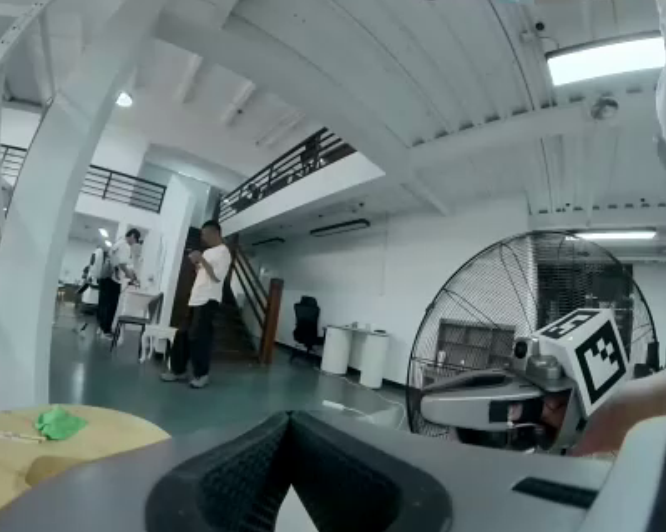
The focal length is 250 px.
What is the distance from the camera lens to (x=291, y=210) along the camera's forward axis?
12.833 feet

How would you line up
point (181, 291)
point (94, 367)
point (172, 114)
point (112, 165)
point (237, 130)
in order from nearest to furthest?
point (94, 367) → point (181, 291) → point (112, 165) → point (172, 114) → point (237, 130)

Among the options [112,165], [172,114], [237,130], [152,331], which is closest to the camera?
[152,331]

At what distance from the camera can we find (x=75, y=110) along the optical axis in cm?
63.0

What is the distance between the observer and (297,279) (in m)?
5.372

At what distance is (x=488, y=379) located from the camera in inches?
9.06

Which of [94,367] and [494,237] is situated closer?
[94,367]

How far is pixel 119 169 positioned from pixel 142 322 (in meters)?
5.083

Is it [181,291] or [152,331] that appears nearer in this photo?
[152,331]

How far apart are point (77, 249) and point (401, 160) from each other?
7.778 meters

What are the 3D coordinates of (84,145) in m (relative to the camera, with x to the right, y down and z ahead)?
(-0.979, -0.539, 0.684)

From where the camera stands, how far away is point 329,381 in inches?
124.83

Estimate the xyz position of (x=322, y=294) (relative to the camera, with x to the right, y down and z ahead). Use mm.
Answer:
(-182, 538, 4780)

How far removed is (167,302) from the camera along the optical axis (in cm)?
256.8

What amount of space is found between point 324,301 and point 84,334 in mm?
4070

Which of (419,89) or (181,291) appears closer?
(419,89)

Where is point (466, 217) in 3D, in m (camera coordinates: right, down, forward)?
(1.807, -0.666, 3.325)

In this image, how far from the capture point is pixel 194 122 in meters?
6.127

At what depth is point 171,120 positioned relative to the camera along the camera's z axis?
564.1cm

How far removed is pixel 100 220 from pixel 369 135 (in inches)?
251.15

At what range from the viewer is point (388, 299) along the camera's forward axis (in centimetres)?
384.3

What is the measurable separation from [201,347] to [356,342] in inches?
101.13

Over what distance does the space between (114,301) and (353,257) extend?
3.918 metres
